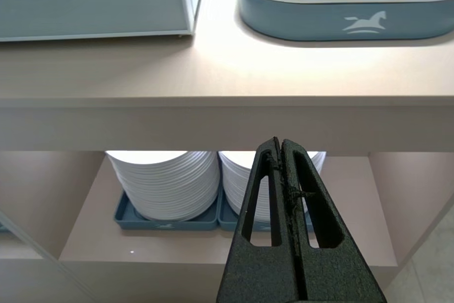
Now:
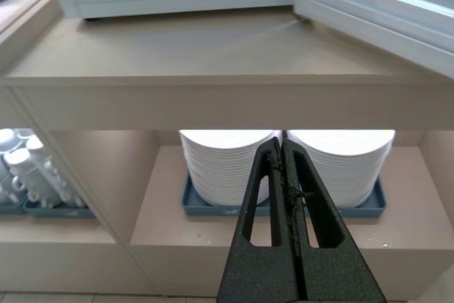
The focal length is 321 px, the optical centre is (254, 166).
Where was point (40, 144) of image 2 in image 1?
out of view
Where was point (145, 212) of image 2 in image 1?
[79, 226]
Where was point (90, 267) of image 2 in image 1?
[27, 282]
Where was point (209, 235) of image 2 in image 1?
[146, 249]
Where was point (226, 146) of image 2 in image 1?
[148, 162]
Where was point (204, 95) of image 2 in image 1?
[77, 119]
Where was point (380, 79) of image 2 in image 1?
[257, 104]
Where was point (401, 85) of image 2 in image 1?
[282, 110]
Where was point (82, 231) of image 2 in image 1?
[11, 246]
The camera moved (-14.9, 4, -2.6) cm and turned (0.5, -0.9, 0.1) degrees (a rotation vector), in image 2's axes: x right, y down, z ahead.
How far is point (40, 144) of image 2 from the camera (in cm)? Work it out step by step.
In image 1: out of view, so can't triangulate
Estimated depth ≈ 72.3 cm
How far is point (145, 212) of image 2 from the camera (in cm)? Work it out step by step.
In image 1: (79, 226)
Lens distortion: small
With the camera's turn undone = (79, 226) rotated by (-0.5, 0.9, -0.1) degrees = (85, 229)
Shift in x = 85 - 145 = -60 px
Pixels from centre = 85 - 254 = -169 px
Depth = (focal length · move right - pixels from centre · move ahead) / shift = (321 · (-14.9) - (-169) · (-2.6)) / (-60) = (-4782.9 - 439.4) / (-60) = -5222.3 / (-60) = 87.0 cm
